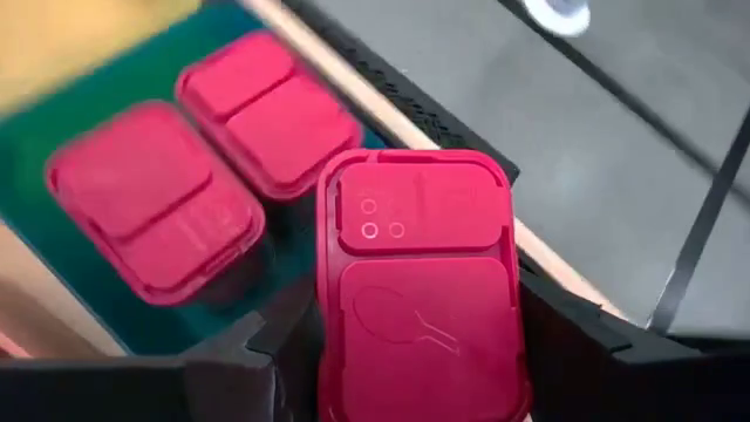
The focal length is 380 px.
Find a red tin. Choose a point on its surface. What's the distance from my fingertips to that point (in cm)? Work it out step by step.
Where the fingertips would meet: at (416, 277), depth ≈ 10.9 cm
Red tin: at (418, 298), depth ≈ 8.2 cm
Forward = object depth − fingertip depth = 8.2 − 10.9 = -2.7 cm
Right of the fingertips ≈ -0.2 cm
Down from the fingertips ≈ 0.0 cm
Distance = √(forward² + right² + down²) = √((-2.7)² + (-0.2)² + 0.0²) = 2.7 cm
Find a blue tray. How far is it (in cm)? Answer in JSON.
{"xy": [81, 281], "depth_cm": 13.9}
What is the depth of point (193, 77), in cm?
14.8
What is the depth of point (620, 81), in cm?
152.7
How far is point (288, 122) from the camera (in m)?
0.15
